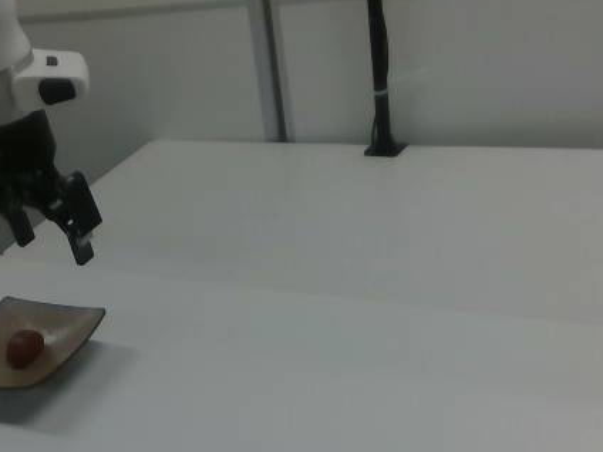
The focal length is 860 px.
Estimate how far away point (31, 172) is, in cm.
84.7
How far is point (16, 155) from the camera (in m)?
0.82
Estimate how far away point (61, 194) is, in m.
0.84
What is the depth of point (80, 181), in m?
0.84
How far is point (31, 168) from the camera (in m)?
0.83
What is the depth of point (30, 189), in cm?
86.0
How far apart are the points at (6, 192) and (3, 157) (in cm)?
6.7
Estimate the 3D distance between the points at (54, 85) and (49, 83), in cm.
0.6
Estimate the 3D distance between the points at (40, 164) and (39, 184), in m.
0.02
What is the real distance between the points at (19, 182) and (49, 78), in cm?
12.6
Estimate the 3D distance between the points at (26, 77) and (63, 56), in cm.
5.9
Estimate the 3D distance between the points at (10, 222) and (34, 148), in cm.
12.9
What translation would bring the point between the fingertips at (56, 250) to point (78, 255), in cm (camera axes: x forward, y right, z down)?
-4.1, 3.1, 0.8
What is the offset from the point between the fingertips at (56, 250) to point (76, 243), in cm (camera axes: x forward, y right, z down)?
-4.8, 2.9, -0.3
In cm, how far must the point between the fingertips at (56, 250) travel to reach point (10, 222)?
5.8
